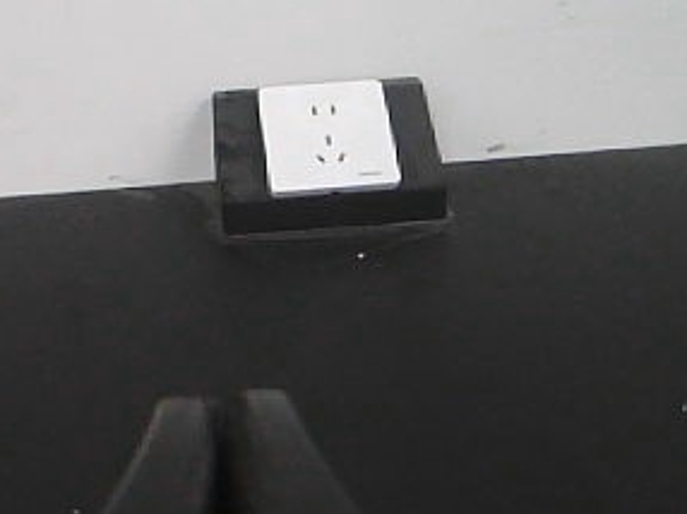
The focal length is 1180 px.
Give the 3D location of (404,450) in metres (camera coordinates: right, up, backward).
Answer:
(0.028, -0.090, -0.564)

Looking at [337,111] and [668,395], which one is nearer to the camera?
[668,395]

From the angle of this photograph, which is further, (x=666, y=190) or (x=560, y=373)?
(x=666, y=190)

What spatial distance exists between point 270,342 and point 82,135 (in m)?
0.249

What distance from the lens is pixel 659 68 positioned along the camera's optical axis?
2.773 feet

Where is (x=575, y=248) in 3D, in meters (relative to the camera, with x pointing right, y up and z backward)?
(0.139, 0.006, -0.737)

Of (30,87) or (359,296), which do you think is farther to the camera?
(30,87)

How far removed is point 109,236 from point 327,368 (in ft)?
0.682

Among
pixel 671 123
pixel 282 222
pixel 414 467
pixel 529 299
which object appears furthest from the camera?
pixel 671 123

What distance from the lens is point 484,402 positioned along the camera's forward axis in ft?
1.958

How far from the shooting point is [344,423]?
0.581m

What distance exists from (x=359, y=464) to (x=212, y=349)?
0.408ft

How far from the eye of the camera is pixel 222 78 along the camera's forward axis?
0.800 meters

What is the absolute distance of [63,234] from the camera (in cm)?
76.1

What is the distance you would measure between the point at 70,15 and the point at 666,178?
414 mm

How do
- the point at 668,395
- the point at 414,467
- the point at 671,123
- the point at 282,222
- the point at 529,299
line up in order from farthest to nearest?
the point at 671,123, the point at 282,222, the point at 529,299, the point at 668,395, the point at 414,467

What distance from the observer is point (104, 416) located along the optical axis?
58.7cm

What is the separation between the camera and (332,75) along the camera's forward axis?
31.94 inches

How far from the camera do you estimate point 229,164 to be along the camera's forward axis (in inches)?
29.95

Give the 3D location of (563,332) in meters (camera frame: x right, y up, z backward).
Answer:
(0.116, -0.040, -0.653)

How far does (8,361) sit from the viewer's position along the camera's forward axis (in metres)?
0.631

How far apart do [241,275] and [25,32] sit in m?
0.226

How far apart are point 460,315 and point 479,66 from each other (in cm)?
22.8
